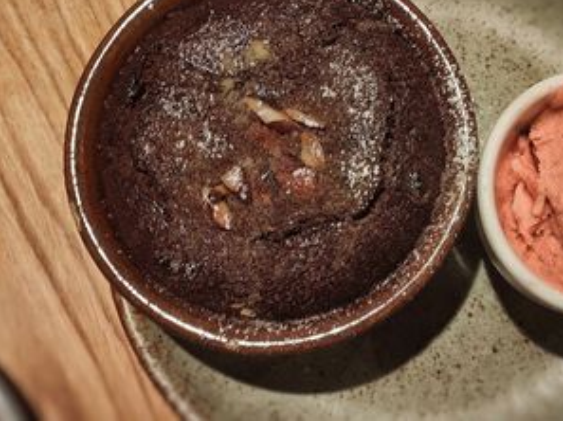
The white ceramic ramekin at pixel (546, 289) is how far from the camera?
About 13.6 inches.
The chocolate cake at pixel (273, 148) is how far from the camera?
About 13.5 inches.
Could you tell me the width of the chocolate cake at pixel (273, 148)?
Probably around 4.2 inches.
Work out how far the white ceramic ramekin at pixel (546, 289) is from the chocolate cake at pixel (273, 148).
Around 3.6 inches, point to point.
